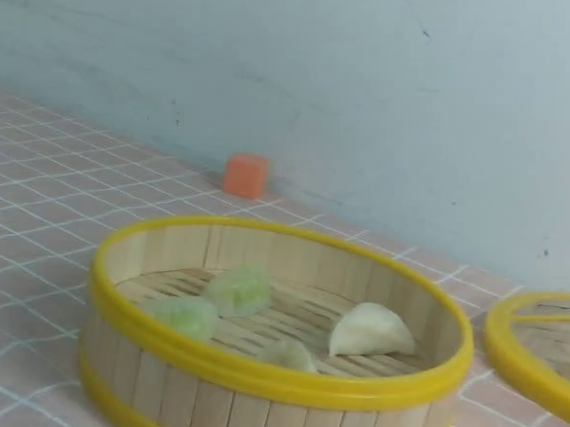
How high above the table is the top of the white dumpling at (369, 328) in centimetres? 5.6 centimetres
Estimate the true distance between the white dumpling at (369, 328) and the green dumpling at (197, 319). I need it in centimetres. 10.9 centimetres
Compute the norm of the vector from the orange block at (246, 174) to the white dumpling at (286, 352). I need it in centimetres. 43.6 centimetres
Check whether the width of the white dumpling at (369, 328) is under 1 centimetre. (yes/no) No
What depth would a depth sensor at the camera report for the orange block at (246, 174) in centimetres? 89.1 centimetres
